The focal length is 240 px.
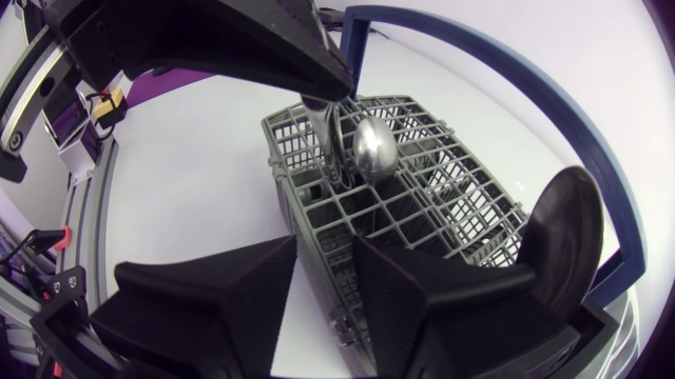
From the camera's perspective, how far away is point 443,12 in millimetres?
546

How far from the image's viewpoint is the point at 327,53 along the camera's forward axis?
2.51 inches

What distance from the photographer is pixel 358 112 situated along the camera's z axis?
0.651 ft

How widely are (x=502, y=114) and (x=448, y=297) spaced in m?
0.64

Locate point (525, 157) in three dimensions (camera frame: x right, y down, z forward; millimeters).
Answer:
(411, -42, 372)

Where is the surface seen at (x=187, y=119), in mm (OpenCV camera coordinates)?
(-263, -109, 384)

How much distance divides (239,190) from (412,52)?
73.5cm

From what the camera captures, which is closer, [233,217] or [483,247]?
[483,247]

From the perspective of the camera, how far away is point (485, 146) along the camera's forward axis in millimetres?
377

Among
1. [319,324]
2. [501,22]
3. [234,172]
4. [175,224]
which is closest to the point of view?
[319,324]

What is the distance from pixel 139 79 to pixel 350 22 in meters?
0.75

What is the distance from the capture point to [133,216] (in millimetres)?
242

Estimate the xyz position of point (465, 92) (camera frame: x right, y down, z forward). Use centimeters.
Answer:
(36.6, -22.7, 53.2)

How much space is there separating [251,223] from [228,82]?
14.87 inches

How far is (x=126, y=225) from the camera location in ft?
0.76

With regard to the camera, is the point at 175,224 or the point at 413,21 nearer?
the point at 413,21

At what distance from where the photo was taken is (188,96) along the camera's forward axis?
0.45 meters

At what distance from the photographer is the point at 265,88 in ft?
1.50

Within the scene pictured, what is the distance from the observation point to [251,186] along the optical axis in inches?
11.39

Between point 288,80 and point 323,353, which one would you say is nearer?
point 288,80

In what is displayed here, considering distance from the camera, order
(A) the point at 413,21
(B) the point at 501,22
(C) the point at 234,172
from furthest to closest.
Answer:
(B) the point at 501,22 → (C) the point at 234,172 → (A) the point at 413,21

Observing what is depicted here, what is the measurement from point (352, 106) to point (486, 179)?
127mm

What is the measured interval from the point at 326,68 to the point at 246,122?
0.35 metres
